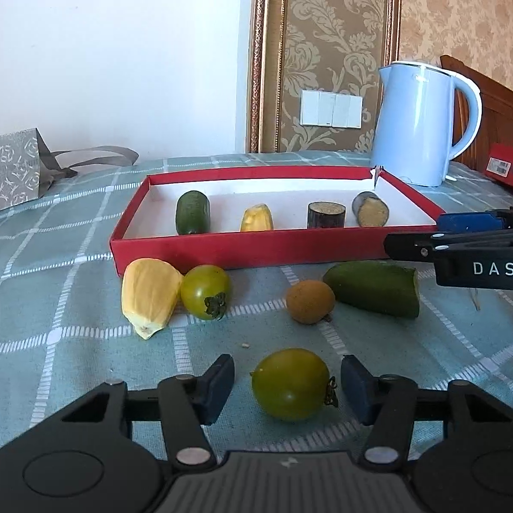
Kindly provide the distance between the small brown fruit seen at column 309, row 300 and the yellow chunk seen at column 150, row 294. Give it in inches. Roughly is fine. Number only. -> 4
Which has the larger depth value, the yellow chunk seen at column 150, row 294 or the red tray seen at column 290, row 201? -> red tray
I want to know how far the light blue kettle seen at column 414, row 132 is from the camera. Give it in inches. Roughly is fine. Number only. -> 20
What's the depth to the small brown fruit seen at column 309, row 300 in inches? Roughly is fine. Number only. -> 8
